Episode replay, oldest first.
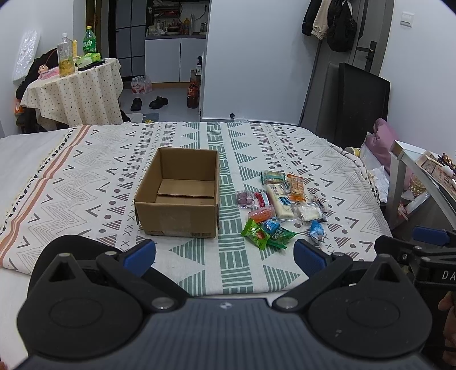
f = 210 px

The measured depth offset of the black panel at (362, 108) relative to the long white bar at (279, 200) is 28.8cm.
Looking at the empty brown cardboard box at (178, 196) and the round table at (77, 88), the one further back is the round table.
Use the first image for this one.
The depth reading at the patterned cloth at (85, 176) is 54.9cm.
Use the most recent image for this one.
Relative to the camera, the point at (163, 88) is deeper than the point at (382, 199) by 192.5cm.
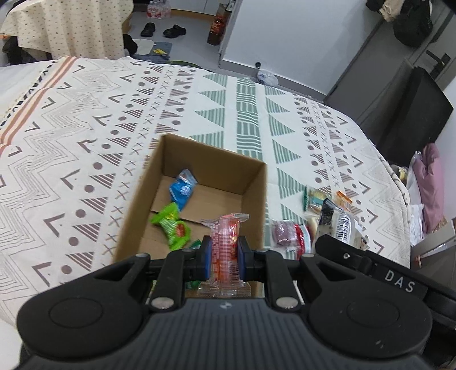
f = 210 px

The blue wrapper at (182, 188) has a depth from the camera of 31.1cm.
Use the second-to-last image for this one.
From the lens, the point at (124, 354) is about 3.6cm away.
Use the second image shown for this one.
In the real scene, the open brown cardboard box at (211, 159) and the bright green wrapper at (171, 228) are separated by 11.3cm, point to point.
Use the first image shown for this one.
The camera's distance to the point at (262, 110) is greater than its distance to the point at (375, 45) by 101.3cm.
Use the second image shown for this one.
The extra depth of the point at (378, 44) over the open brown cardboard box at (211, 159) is 59.0cm.
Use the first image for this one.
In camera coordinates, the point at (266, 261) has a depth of 40.6cm.
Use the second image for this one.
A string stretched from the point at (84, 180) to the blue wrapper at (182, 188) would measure 17.9cm.
